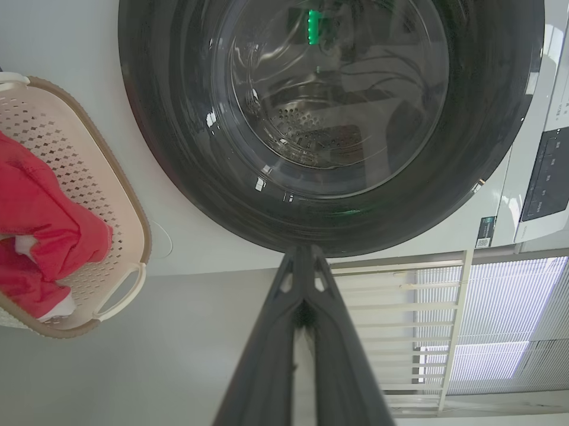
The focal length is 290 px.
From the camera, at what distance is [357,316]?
191.4cm

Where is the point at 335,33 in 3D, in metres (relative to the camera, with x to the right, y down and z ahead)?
(0.064, -0.226, 0.353)

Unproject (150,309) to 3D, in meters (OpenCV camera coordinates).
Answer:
(-0.289, 0.211, 0.648)

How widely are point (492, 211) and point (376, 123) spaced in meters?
0.226

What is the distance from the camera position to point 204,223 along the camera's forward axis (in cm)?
51.6

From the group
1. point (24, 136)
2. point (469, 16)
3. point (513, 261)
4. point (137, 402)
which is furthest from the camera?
point (513, 261)

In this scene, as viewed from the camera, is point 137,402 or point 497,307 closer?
point 137,402

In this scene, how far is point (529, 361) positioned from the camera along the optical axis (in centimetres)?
202.3

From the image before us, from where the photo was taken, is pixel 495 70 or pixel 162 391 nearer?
pixel 495 70

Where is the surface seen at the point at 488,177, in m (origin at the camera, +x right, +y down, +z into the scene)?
(0.264, -0.045, 0.355)

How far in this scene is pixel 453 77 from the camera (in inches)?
12.64

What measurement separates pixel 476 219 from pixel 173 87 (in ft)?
1.530

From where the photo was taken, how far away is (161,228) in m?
0.536

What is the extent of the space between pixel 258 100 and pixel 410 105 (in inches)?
8.23

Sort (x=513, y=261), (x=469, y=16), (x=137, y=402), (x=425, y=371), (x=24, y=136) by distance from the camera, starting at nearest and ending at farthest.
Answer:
(x=469, y=16) → (x=24, y=136) → (x=137, y=402) → (x=513, y=261) → (x=425, y=371)

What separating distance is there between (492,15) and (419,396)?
274.5 cm

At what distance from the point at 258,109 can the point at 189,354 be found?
2.137ft

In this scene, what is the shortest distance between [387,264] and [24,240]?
1.547 m

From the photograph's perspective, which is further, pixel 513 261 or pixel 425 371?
pixel 425 371

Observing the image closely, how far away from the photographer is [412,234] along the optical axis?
42.1cm

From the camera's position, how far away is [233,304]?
1.040 metres

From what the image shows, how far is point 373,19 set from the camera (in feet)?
1.088

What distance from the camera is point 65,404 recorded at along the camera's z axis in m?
0.442
